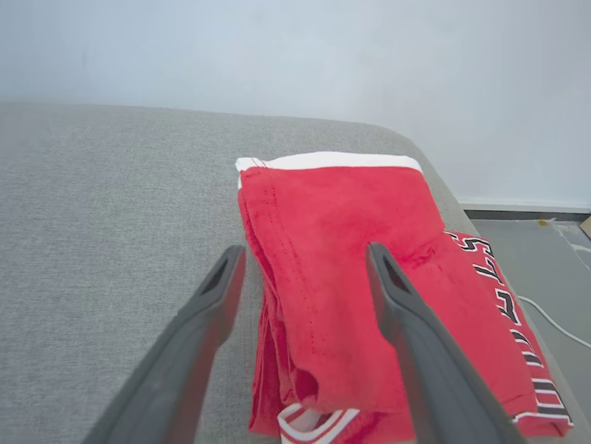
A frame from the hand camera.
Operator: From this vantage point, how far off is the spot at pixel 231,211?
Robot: About 0.266 m.
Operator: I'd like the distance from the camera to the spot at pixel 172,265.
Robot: About 0.221 m.
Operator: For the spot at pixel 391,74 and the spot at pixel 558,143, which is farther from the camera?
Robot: The spot at pixel 558,143.
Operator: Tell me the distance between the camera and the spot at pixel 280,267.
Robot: About 0.139 m.
